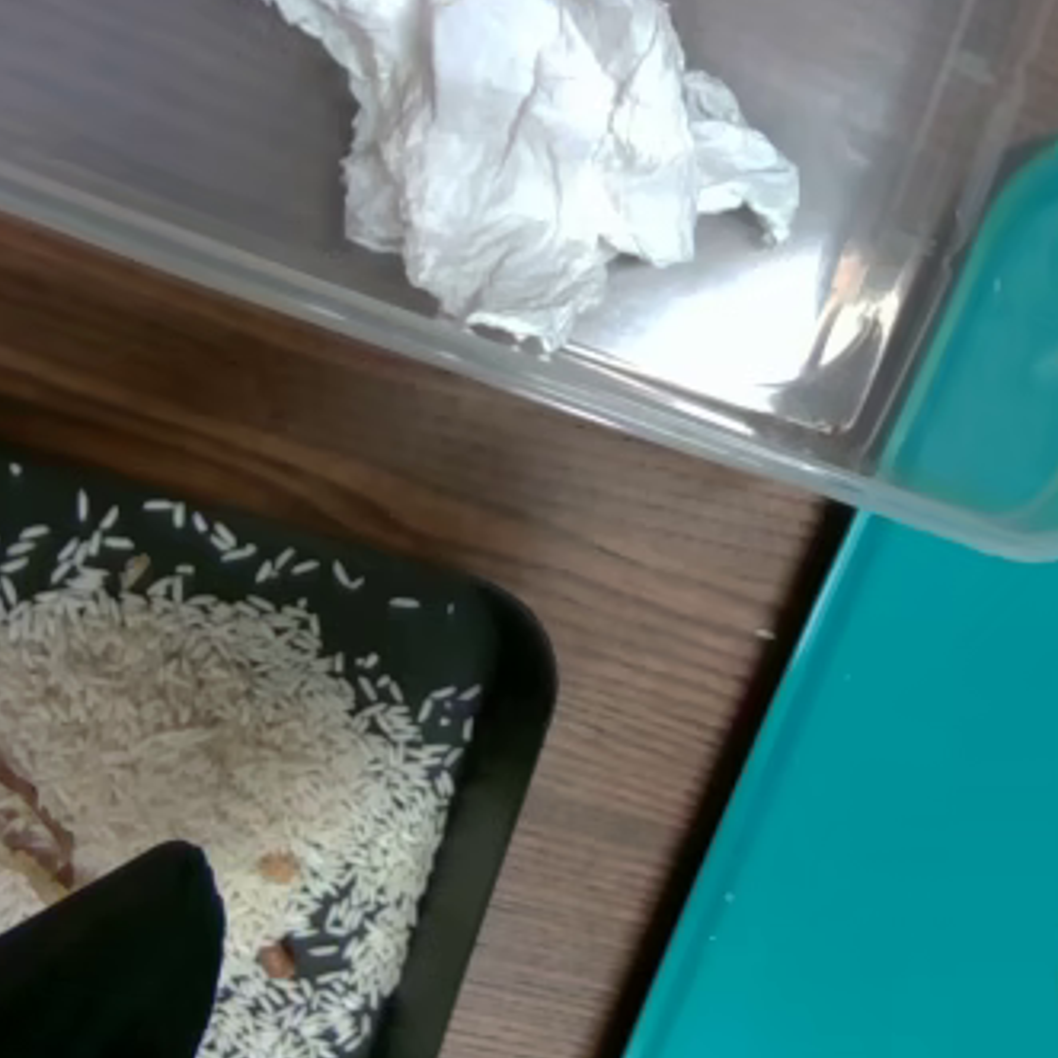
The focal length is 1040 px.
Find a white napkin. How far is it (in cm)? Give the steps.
Pixel: (551, 148)
Endpoints: (347, 173), (668, 22)
Apparent size = √((668 − 347)² + (173 − 22)²) = 355 px
True size ≈ 7.4 cm
Depth = focal length × true size ÷ apparent size = 1040 × 7.4 ÷ 355 = 21.7 cm
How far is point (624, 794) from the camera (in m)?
0.285
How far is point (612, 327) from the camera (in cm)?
25.8
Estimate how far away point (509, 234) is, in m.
0.215
